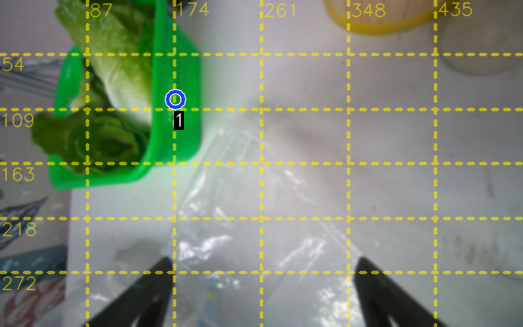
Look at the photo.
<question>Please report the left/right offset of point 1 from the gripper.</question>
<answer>12.1 centimeters left</answer>
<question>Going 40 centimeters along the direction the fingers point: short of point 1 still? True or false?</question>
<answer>false</answer>
